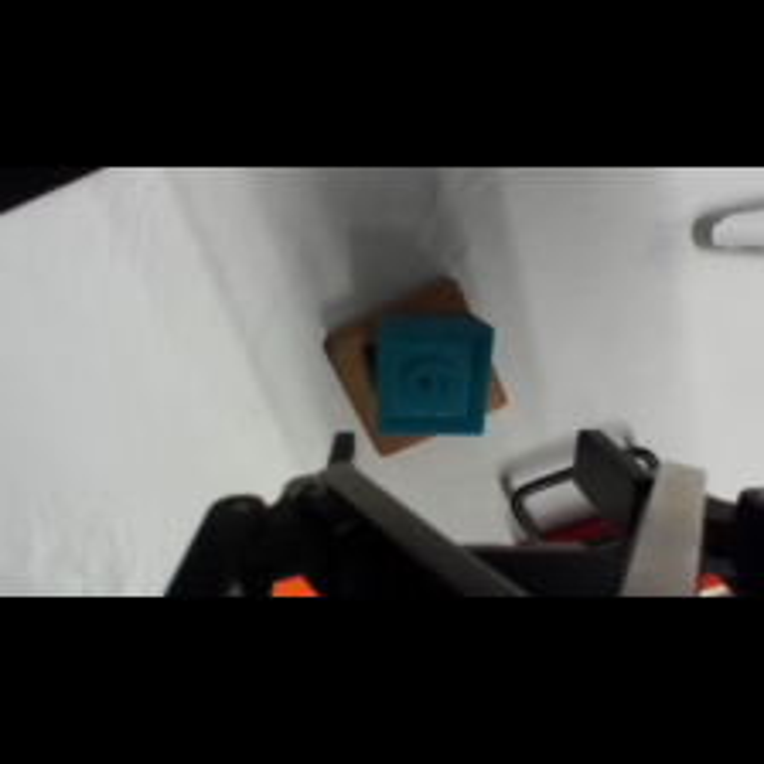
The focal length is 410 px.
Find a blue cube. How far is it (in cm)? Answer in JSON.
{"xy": [434, 373], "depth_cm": 19.6}
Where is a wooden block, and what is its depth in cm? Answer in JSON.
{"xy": [346, 346], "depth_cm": 24.6}
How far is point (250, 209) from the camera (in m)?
0.260
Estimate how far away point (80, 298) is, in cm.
27.7
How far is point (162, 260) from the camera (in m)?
0.270
